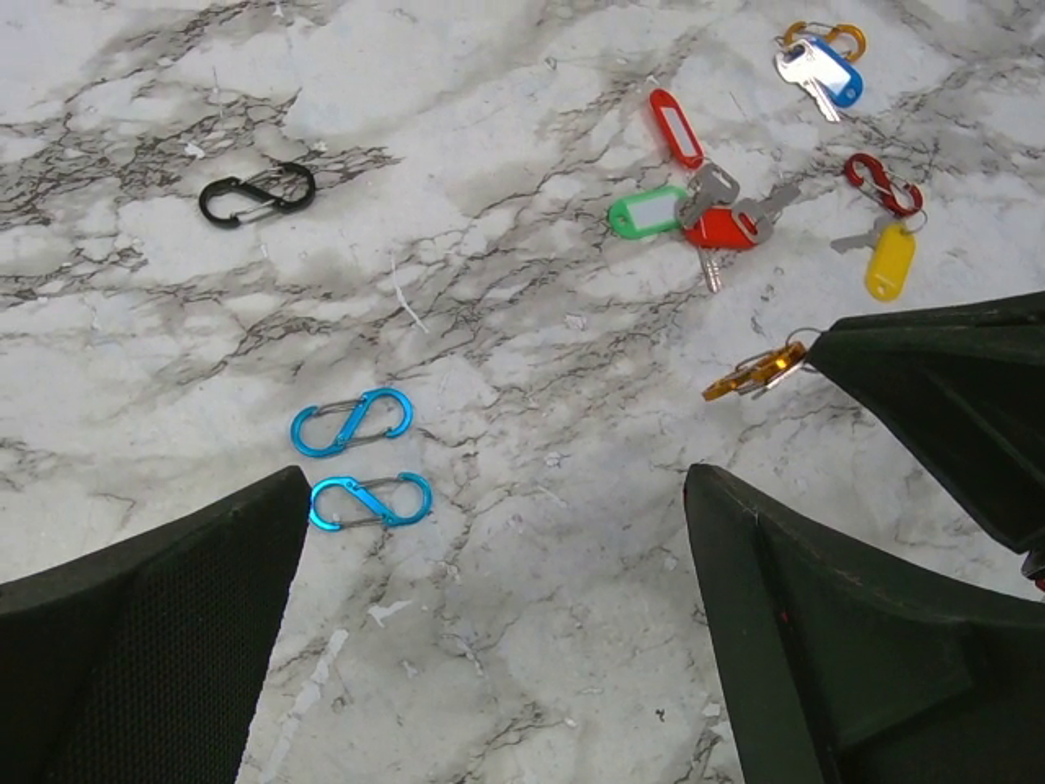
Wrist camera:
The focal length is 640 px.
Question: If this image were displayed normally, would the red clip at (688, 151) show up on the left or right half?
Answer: Right

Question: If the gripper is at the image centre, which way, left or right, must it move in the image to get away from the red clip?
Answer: Left

